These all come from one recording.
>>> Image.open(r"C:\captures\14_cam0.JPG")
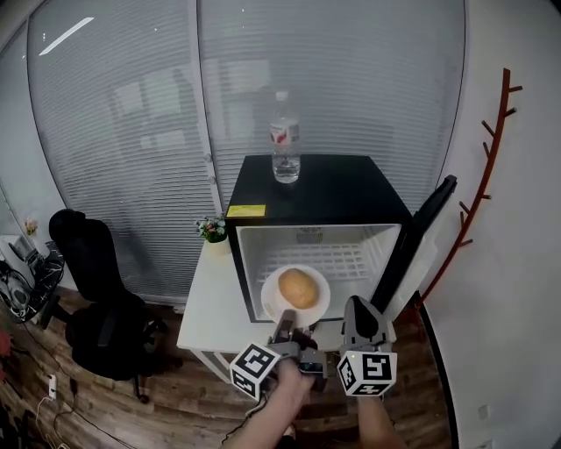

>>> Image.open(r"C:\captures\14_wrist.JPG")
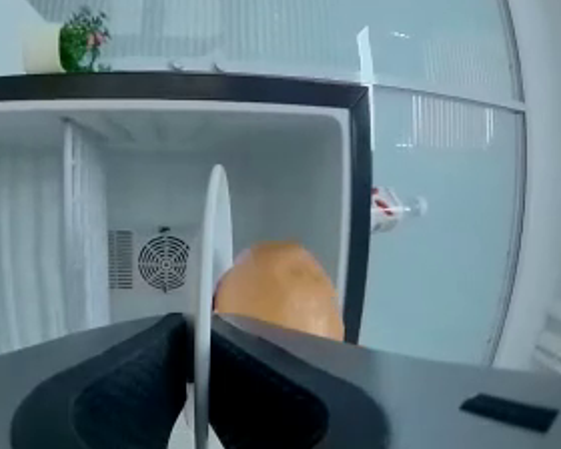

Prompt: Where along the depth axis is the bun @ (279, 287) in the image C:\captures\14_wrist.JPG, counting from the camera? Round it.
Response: about 5 inches

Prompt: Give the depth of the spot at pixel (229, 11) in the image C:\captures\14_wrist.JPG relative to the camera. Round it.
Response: about 25 inches

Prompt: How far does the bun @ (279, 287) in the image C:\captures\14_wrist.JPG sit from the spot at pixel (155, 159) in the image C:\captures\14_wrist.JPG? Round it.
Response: about 13 inches

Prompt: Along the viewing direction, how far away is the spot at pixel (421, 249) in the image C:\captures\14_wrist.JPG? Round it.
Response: about 37 inches

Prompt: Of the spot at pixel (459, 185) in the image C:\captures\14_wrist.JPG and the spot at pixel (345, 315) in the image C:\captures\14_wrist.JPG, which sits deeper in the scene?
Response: the spot at pixel (459, 185) in the image C:\captures\14_wrist.JPG

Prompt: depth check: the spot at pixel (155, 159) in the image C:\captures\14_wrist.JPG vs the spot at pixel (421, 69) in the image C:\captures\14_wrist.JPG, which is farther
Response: the spot at pixel (421, 69) in the image C:\captures\14_wrist.JPG

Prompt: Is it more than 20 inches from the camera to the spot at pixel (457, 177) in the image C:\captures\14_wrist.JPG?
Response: yes

